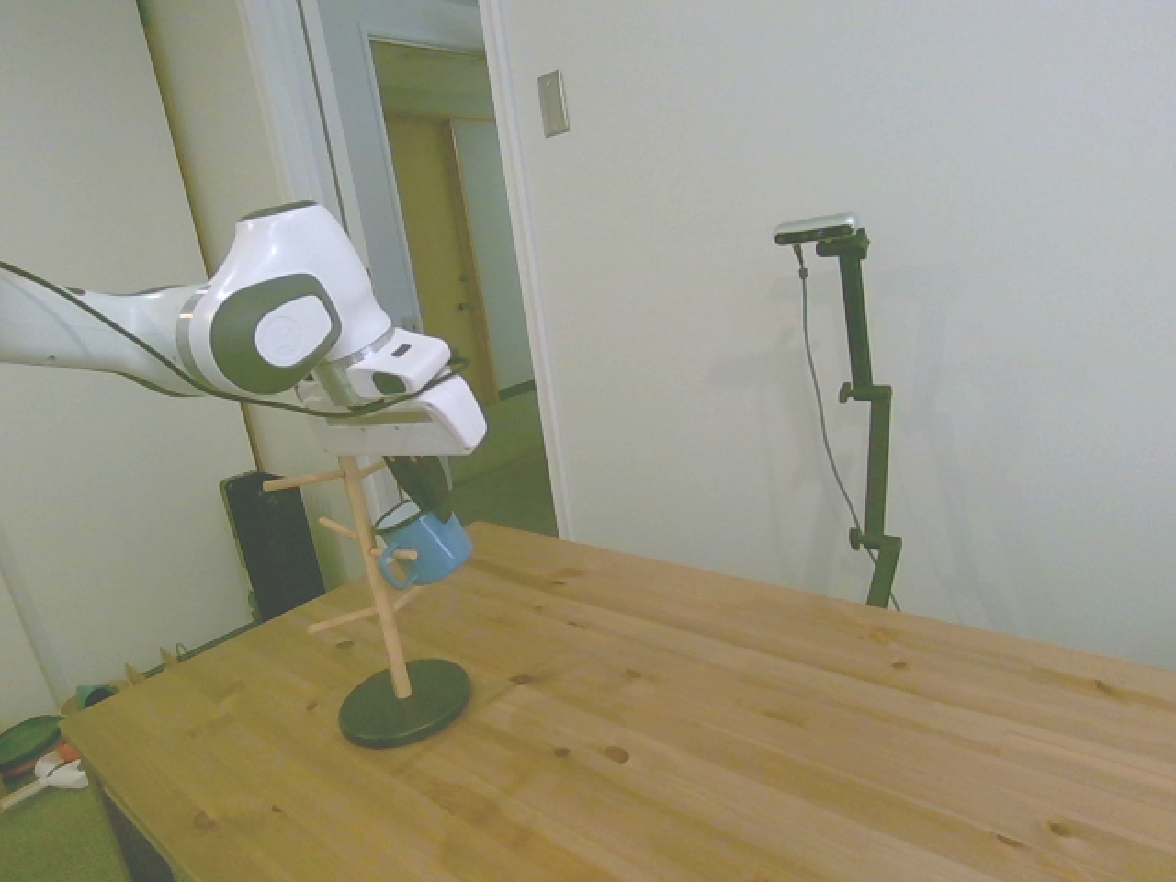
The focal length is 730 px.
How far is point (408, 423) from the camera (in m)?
0.695
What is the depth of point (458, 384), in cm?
67.5
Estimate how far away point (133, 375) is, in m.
0.610
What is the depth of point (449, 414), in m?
0.660
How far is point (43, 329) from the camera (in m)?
0.533
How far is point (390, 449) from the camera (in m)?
0.730
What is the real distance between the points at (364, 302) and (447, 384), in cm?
10.2
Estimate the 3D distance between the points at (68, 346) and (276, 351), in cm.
15.3
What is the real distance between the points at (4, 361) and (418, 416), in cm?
30.8
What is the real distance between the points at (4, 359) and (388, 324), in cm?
28.2
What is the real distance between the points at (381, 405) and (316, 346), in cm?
10.9
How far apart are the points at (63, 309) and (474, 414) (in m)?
0.329
